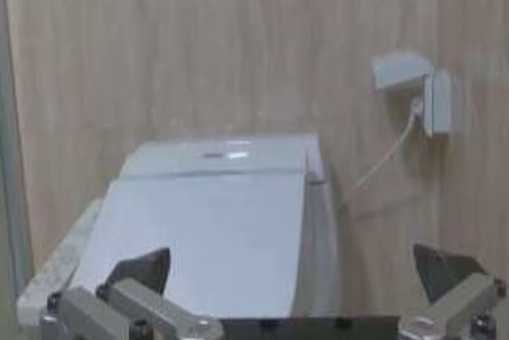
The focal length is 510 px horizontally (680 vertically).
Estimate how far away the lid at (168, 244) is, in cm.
88.2
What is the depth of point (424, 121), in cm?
108.0
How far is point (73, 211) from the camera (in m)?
1.32
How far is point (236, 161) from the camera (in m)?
1.00
